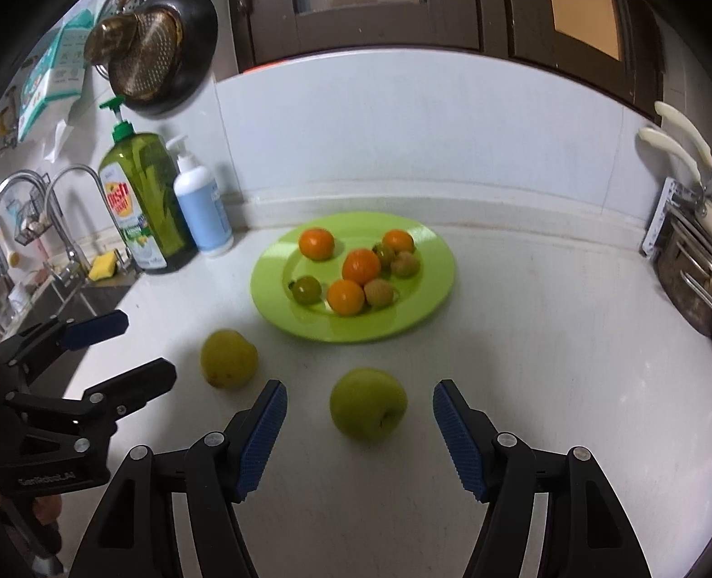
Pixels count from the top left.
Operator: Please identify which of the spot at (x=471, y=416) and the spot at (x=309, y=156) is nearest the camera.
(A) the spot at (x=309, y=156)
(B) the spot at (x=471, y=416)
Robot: (B) the spot at (x=471, y=416)
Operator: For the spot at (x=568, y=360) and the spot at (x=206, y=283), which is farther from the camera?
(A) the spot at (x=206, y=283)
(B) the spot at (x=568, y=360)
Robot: (A) the spot at (x=206, y=283)
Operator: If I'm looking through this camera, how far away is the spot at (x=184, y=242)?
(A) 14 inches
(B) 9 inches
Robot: (A) 14 inches
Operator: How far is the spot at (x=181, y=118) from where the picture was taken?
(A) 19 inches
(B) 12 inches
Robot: (B) 12 inches
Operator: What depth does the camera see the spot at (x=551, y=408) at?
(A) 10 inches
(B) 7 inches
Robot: (B) 7 inches
